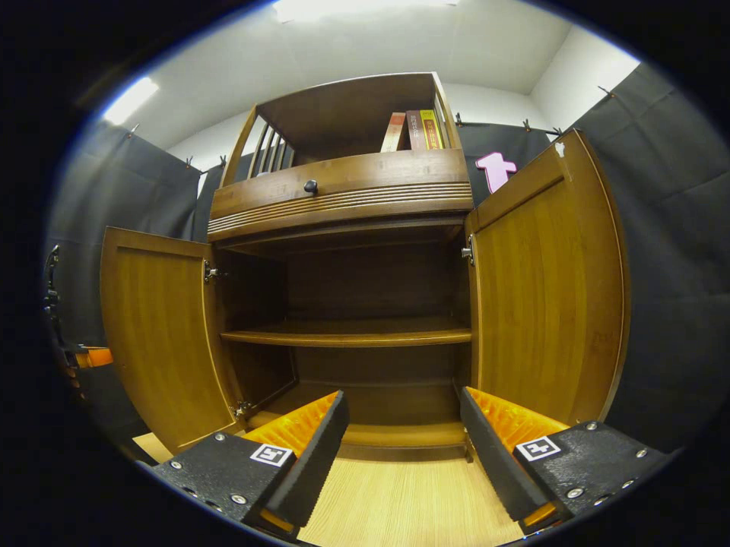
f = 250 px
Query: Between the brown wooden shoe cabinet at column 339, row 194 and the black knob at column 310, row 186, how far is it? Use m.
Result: Roughly 0.057 m.
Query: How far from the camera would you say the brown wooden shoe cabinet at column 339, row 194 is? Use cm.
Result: Roughly 41.6 cm.
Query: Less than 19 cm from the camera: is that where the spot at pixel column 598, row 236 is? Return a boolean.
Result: True
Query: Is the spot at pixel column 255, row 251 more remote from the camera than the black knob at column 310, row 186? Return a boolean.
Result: True
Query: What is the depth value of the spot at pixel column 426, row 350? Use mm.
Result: Roughly 806 mm.
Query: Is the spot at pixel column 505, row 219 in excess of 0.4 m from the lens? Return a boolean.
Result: False
